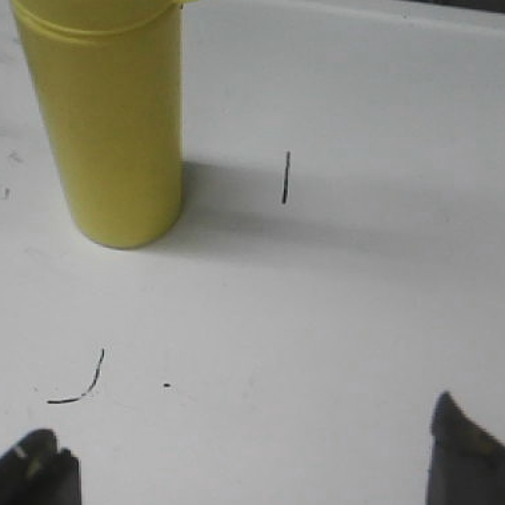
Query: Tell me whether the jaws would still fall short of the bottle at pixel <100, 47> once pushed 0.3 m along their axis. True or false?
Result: False.
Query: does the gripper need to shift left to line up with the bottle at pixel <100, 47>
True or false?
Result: True.
